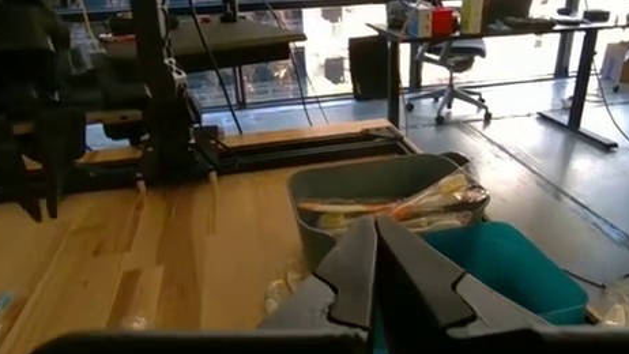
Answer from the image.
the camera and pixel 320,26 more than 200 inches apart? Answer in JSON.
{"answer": false}
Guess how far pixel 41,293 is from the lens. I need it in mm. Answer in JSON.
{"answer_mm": 478}
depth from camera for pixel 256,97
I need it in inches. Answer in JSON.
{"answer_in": 148.0}
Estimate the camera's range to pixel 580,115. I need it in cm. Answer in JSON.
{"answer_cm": 294.8}
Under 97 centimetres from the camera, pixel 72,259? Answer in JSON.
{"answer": true}
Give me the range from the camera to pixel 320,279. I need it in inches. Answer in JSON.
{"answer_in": 2.9}
